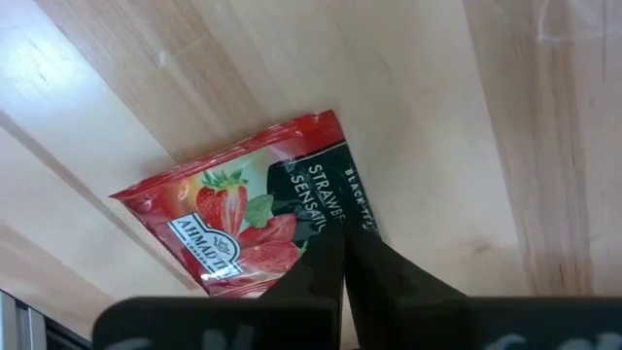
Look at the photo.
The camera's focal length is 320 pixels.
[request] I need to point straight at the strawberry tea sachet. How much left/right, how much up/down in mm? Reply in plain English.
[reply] To center the strawberry tea sachet on the tool axis, the gripper moves 35 mm left and 11 mm up.
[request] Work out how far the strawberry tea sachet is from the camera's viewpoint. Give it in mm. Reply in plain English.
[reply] From the lens, the strawberry tea sachet is about 101 mm away.
